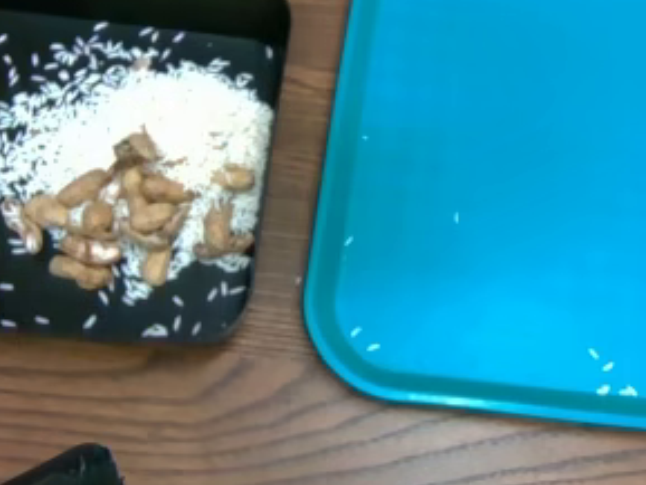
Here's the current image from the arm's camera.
Depth to pixel (289, 398), please.
(A) 74 cm
(B) 34 cm
B

Please tell me the depth of pixel (21, 14) as seen from the camera.
(A) 41 cm
(B) 63 cm
A

I'd like to know which is nearer the camera: pixel (108, 16) or pixel (334, 466).
(A) pixel (108, 16)
(B) pixel (334, 466)
B

Please tell me the depth of pixel (162, 280) as seen from the camera.
(A) 36 cm
(B) 54 cm
(C) 124 cm
(D) 82 cm
A

Checking: how far is pixel (589, 146) from my camera right now?
(A) 58 cm
(B) 38 cm
B

